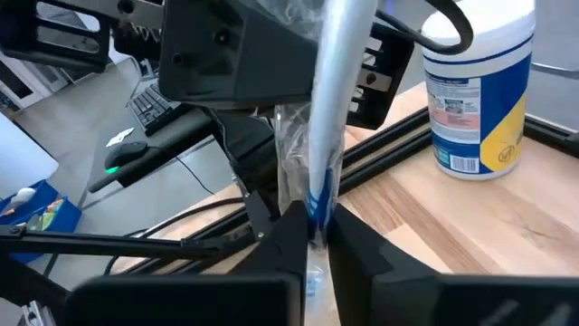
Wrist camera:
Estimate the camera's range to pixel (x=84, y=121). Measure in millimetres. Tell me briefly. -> The estimated depth of pixel (x=84, y=121) from the camera is 4746 millimeters.
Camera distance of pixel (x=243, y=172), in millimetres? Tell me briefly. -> In this image, the depth of pixel (x=243, y=172) is roughly 394 millimeters.
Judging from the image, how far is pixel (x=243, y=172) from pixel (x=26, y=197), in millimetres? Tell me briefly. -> Going straight from pixel (x=243, y=172) to pixel (x=26, y=197) covers 3574 millimeters.
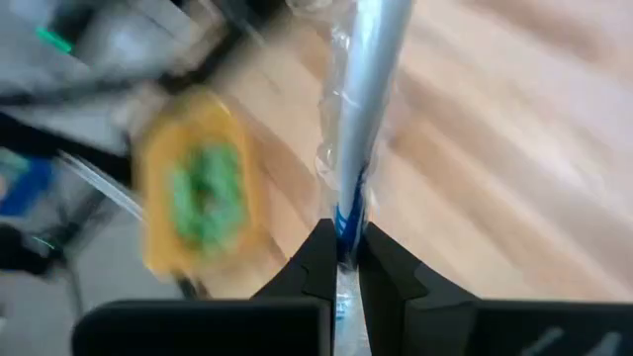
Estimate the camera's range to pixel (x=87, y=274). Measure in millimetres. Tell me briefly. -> The estimated depth of pixel (x=87, y=274) from the camera is 1883 millimeters.
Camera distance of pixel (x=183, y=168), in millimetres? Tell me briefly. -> In this image, the depth of pixel (x=183, y=168) is roughly 441 millimeters.
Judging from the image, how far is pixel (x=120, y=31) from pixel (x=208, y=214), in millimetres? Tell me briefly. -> Going straight from pixel (x=120, y=31) to pixel (x=208, y=214) covers 592 millimeters.
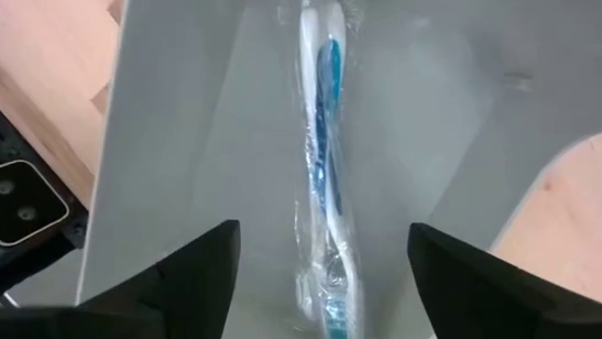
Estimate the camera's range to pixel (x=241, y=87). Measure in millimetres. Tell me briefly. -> The estimated depth of pixel (x=241, y=87) from the camera is 182 millimeters.
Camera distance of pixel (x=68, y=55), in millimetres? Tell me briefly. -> In this image, the depth of pixel (x=68, y=55) is roughly 192 millimeters.
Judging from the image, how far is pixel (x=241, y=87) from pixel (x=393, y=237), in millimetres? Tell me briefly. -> Going straight from pixel (x=241, y=87) to pixel (x=393, y=237) covers 112 millimeters.
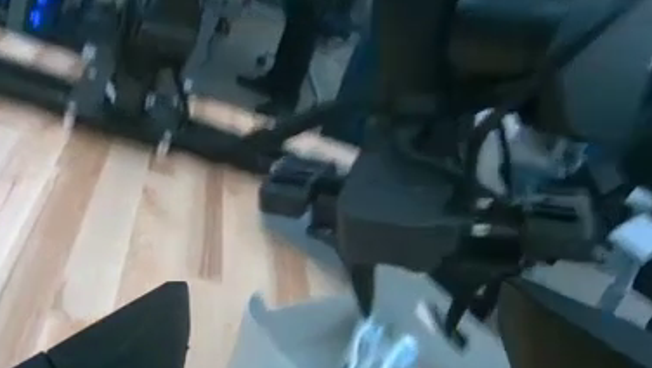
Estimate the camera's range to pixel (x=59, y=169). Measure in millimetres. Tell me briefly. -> The estimated depth of pixel (x=59, y=169) from the camera is 541 millimeters.
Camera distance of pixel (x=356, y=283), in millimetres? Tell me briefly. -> In this image, the depth of pixel (x=356, y=283) is roughly 353 millimeters.
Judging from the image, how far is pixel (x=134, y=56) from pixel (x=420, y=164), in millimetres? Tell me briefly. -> Going straight from pixel (x=134, y=56) to pixel (x=420, y=164) covers 438 millimeters.
